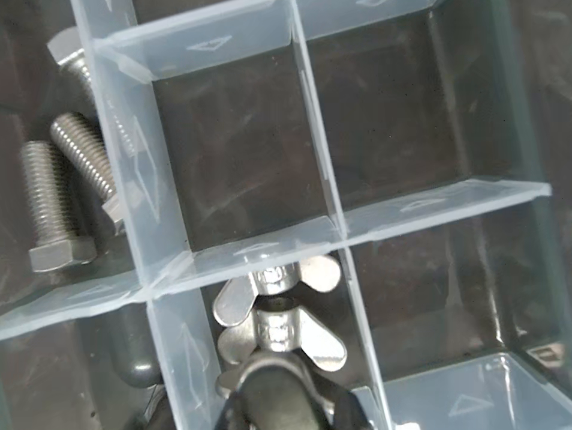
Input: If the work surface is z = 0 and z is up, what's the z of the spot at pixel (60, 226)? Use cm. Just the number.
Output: 1.9
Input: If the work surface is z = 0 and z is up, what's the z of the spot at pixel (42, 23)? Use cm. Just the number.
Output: 0.0
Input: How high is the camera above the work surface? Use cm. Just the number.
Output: 18.0
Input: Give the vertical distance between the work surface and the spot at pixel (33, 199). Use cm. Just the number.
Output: 1.9
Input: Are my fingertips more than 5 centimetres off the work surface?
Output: Yes.
